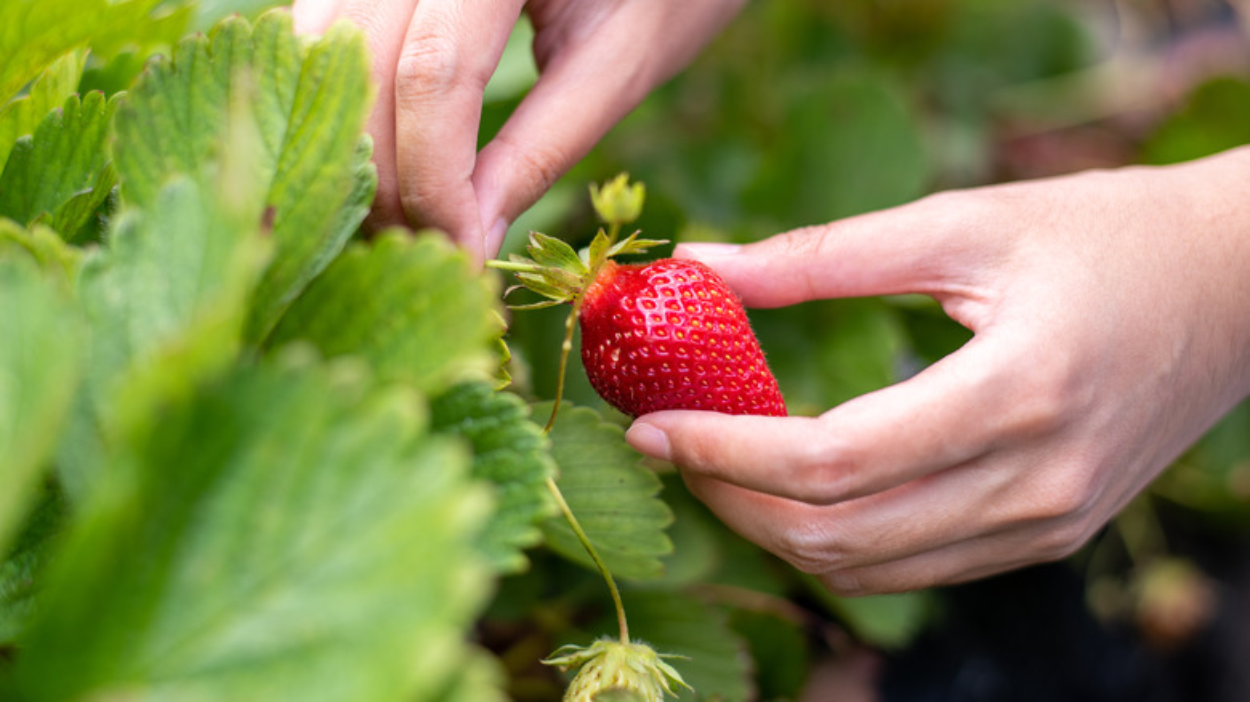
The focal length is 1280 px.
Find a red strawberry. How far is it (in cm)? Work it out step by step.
Position in the image: (648, 321)
Endpoints: (532, 234), (782, 414)
Size in pixels = √((782 - 532)² + (414 - 234)²) = 308 px
True size ≈ 5.0 cm
Depth = focal length · true size / size in pixels = 1280 · 5.0 / 308 = 20.8 cm
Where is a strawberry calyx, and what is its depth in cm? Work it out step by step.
Position in the image: (566, 265)
Endpoints: (505, 292), (665, 241)
Size in pixels = √((665 - 505)² + (292 - 241)²) = 168 px
True size ≈ 2.7 cm
Depth = focal length · true size / size in pixels = 1280 · 2.7 / 168 = 20.6 cm
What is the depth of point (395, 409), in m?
0.126
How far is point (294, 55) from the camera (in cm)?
16.8
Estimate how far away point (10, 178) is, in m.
0.176
